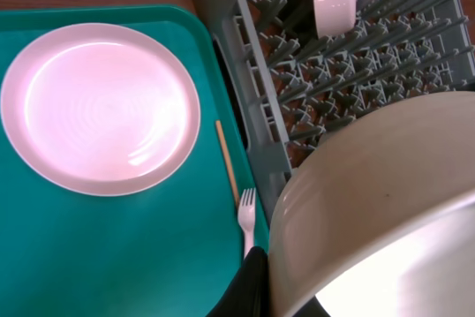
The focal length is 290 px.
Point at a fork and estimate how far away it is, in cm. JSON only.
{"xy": [246, 210], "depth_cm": 36.8}
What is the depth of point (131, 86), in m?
0.329
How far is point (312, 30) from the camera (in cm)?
40.3
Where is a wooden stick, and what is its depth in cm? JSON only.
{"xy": [219, 125], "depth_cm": 37.3}
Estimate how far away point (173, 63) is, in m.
0.342
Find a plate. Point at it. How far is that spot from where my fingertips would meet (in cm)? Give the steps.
Where the fingertips would meet: at (267, 260), depth ≈ 9.5 cm
Plate: at (101, 106), depth ≈ 31.5 cm
Ahead = object depth − fingertip depth = 31.5 − 9.5 = 22.0 cm
Right of the fingertips ≈ -18.4 cm
Down from the fingertips ≈ -9.1 cm
Straight-line distance = √(ahead² + right² + down²) = √(22.0² + (-18.4)² + (-9.1)²) = 30.1 cm
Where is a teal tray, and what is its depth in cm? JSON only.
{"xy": [131, 255], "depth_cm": 32.0}
